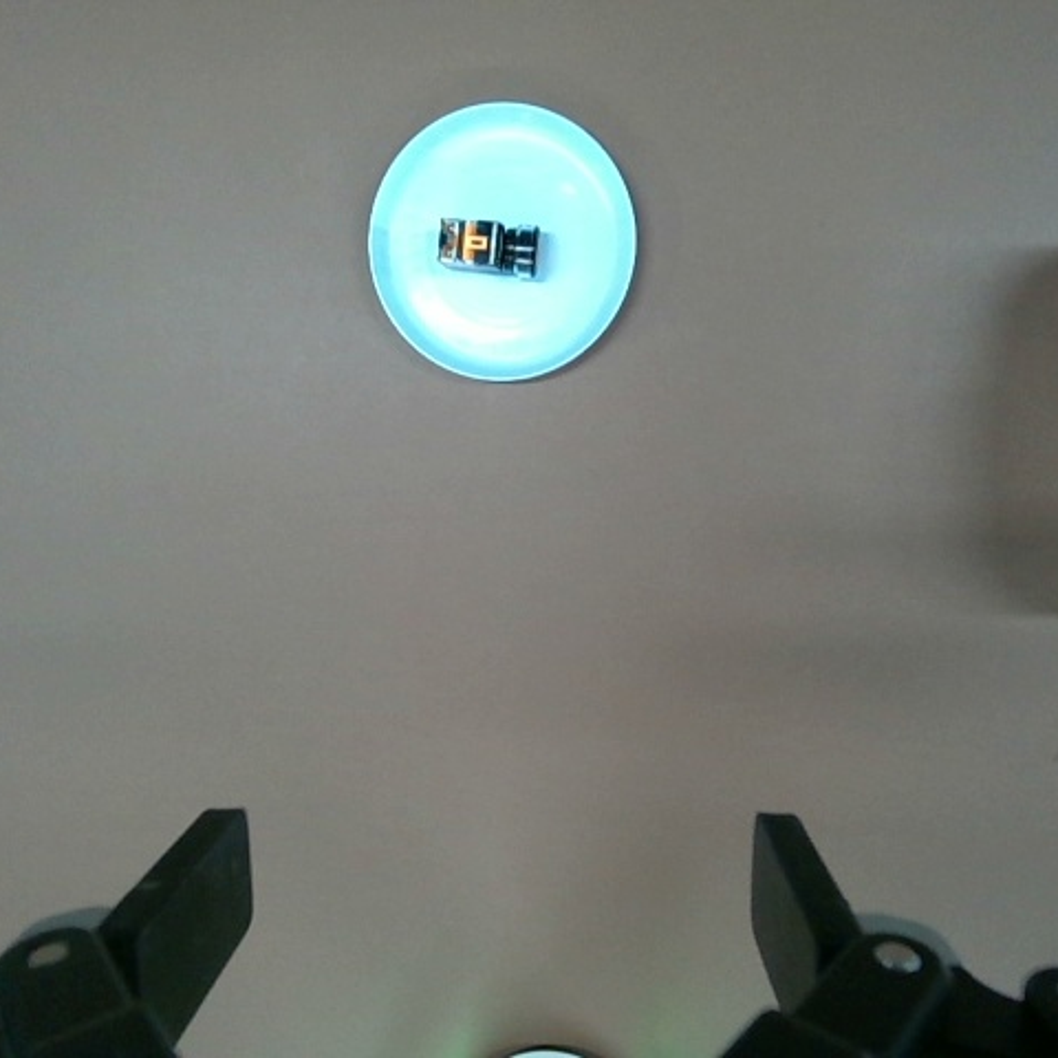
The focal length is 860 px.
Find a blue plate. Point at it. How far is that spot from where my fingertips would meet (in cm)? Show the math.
Where the fingertips would meet: pixel (502, 861), depth ≈ 16.4 cm
Blue plate: pixel (512, 164), depth ≈ 58.6 cm
Ahead = object depth - fingertip depth = 58.6 - 16.4 = 42.2 cm
Right of the fingertips ≈ -1.9 cm
Down from the fingertips ≈ -32.0 cm
Distance = √(ahead² + right² + down²) = √(42.2² + (-1.9)² + (-32.0)²) = 53.0 cm
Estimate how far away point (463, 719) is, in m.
0.655
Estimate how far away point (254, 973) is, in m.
0.702
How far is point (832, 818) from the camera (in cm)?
64.6
